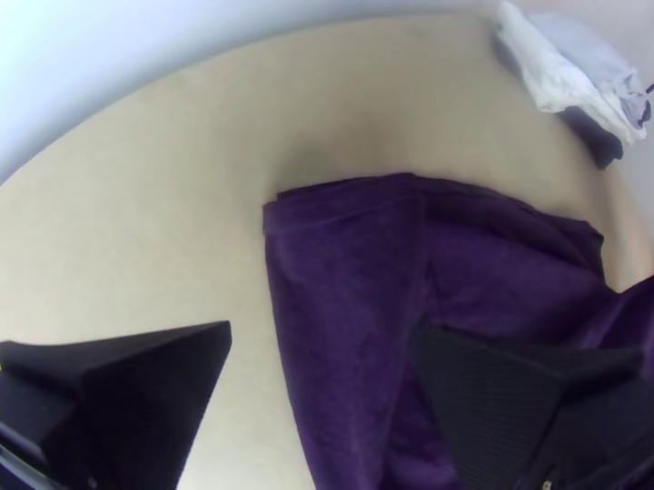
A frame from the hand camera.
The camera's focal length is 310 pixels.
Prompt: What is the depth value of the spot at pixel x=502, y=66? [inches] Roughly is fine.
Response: 14 inches

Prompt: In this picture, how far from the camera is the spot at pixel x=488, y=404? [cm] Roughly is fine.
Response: 6 centimeters

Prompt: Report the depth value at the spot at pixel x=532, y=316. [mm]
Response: 184 millimeters

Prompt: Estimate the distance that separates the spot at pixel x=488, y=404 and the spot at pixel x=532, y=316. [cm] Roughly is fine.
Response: 16 centimeters

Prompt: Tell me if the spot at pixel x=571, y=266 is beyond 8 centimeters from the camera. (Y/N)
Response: Y

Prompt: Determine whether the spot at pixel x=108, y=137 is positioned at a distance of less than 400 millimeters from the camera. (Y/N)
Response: Y

